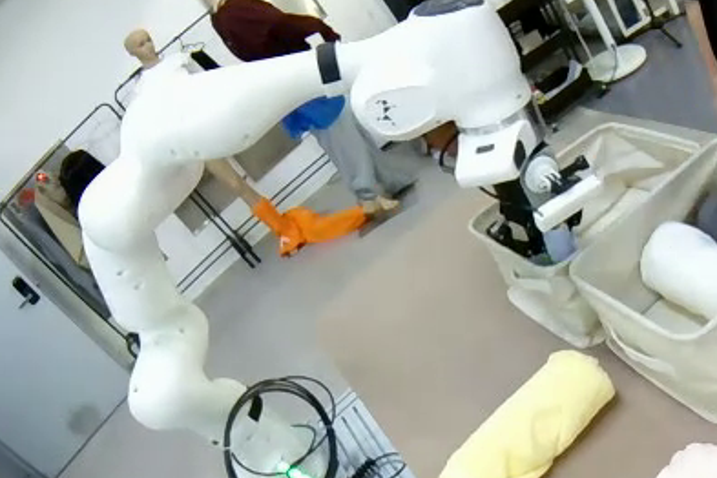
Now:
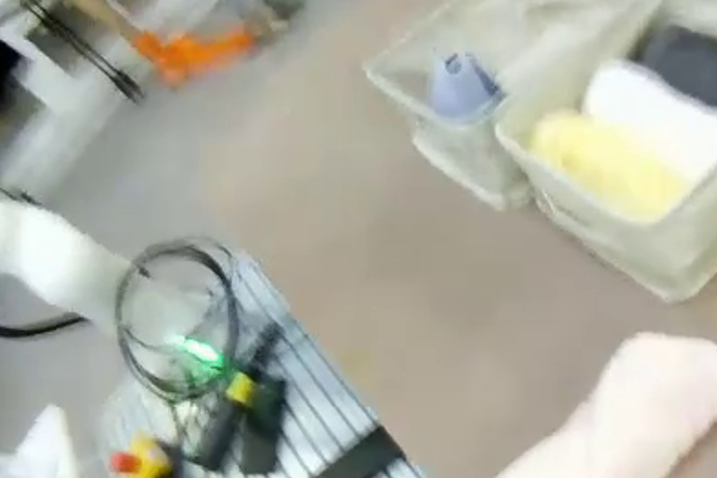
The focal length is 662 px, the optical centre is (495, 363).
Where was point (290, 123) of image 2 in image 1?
[397, 279]
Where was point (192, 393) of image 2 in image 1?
out of view
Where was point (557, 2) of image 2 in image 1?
[632, 173]
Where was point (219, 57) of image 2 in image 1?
[334, 231]
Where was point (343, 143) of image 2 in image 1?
[443, 297]
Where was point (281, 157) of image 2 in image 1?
[387, 309]
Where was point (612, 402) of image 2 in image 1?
out of view
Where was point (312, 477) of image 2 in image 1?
out of view
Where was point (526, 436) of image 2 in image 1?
out of view
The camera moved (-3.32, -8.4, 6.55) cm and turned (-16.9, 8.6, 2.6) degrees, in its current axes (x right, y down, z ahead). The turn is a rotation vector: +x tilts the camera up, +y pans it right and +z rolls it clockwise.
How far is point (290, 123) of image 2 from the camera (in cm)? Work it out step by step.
Same point in image 1: (397, 279)
Lens distortion: too large to triangulate
Depth ≈ 98.8 cm
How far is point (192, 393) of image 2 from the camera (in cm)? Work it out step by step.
Same point in image 1: out of view, so can't triangulate
Depth ≈ 98.7 cm
